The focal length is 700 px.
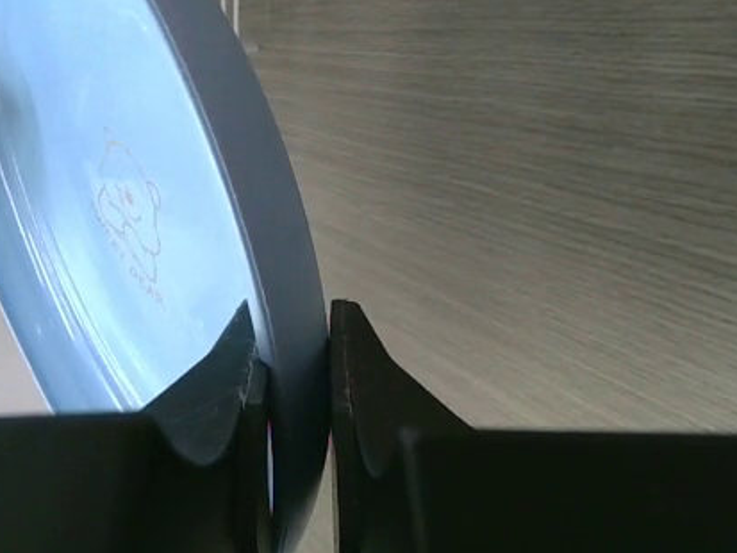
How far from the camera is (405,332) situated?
0.344 m

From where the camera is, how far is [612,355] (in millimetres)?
248

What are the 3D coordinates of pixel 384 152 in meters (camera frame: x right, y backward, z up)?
(0.008, -0.341, 0.061)

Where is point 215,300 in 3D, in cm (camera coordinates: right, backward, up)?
(-3.6, -16.4, -0.6)

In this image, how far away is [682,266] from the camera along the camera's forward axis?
0.223m

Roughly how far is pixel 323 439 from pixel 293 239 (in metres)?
0.033

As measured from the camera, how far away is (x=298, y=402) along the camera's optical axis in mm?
107

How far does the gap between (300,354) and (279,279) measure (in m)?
0.012

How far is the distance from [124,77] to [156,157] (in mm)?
20

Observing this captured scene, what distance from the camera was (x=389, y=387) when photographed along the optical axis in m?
0.093

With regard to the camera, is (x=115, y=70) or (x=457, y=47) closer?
(x=115, y=70)

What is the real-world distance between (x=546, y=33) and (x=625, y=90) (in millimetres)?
40

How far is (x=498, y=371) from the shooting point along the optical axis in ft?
0.968

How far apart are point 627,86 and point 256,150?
0.170 metres

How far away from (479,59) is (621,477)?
0.268 metres

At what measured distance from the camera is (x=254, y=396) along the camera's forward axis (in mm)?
90

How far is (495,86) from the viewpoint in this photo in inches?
10.87

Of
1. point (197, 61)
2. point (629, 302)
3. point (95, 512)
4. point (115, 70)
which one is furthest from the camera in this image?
point (629, 302)

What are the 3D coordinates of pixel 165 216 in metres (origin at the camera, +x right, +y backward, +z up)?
(-0.050, -0.169, 0.015)

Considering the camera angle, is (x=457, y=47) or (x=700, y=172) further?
(x=457, y=47)

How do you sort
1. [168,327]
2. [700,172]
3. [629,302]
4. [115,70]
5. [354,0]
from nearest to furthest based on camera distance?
1. [115,70]
2. [168,327]
3. [700,172]
4. [629,302]
5. [354,0]

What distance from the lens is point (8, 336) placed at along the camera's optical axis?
2.688 feet

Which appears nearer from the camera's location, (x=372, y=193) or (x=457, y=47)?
(x=457, y=47)
